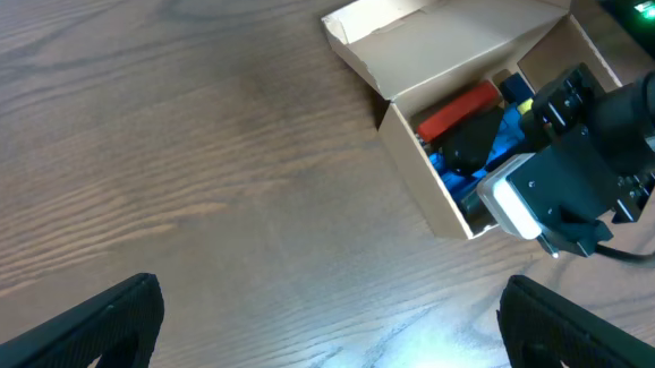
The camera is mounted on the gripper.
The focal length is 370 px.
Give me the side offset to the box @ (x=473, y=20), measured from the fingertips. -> Right 0.149 metres.
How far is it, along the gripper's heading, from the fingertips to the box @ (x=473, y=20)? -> About 0.329 metres.
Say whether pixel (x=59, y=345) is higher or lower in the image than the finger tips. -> Lower.
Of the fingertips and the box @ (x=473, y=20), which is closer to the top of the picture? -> The box @ (x=473, y=20).
